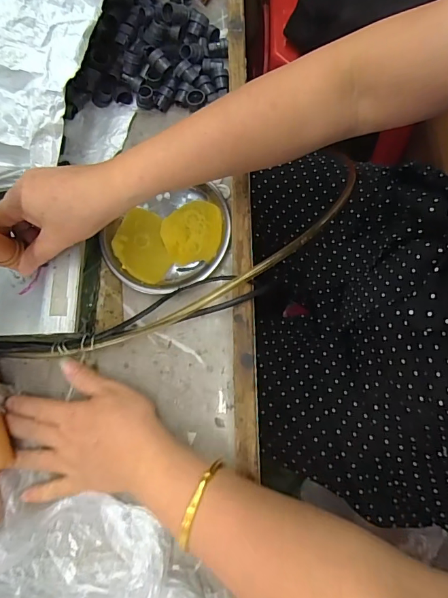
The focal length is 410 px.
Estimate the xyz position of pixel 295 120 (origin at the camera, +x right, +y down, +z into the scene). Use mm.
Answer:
(57, -143, 301)

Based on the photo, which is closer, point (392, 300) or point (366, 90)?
point (366, 90)

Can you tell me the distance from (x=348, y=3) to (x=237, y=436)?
586mm

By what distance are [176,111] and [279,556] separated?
0.41 meters

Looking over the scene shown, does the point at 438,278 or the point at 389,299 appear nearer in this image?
the point at 438,278

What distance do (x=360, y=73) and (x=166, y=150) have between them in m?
0.16

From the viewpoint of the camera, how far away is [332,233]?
1.587 ft

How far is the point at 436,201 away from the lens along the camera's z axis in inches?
12.45

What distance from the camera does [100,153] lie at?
1.430 feet

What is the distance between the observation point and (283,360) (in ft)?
1.69

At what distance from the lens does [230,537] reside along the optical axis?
30.4 centimetres

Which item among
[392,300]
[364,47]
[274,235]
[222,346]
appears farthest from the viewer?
[274,235]

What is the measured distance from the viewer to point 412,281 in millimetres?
340

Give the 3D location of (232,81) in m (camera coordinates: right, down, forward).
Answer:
(0.009, -0.246, 0.423)

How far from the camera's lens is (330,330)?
19.57 inches

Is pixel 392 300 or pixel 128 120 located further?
pixel 128 120

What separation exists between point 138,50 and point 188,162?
8.45 inches

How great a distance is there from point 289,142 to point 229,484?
26.0 centimetres

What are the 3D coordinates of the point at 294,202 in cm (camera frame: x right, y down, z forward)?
(9.0, -12.6, 50.6)

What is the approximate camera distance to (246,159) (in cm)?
32.5

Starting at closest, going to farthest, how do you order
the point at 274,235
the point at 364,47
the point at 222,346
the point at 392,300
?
the point at 364,47
the point at 392,300
the point at 222,346
the point at 274,235

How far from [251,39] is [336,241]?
790mm

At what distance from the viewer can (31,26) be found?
1.064 feet
